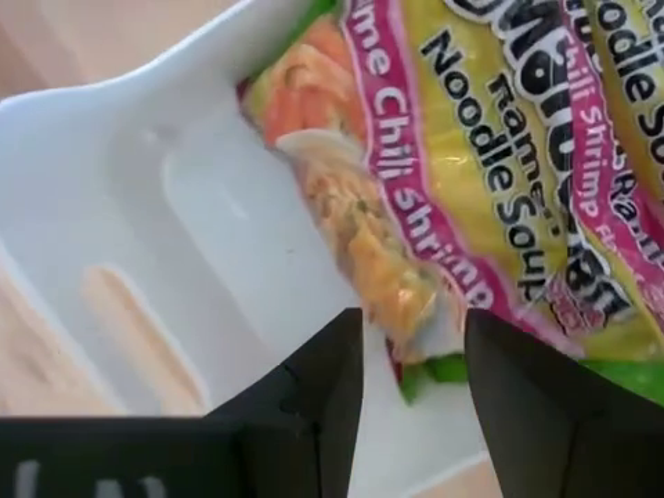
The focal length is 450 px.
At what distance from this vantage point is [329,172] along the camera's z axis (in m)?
0.138

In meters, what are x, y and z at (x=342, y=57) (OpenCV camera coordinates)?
(0.003, -0.052, 0.121)

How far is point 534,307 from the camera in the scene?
0.351ft

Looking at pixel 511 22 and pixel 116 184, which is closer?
pixel 511 22

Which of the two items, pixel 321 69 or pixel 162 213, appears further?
pixel 162 213

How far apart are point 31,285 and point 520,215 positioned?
21.0 cm

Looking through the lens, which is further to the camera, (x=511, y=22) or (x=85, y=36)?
(x=85, y=36)

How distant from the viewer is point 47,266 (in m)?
0.208

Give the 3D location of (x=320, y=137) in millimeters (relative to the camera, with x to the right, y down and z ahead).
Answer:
(-3, -33, 134)

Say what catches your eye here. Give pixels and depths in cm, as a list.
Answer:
- lime packet [533, 180]: 10.2 cm

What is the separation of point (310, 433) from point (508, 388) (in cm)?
3.7

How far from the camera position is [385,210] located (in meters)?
0.126

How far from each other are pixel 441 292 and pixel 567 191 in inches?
1.71

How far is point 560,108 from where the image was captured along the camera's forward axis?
3.75 inches

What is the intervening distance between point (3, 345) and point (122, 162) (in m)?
0.104

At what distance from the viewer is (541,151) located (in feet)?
0.327

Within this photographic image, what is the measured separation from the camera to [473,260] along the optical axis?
114 mm

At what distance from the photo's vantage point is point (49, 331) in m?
0.214
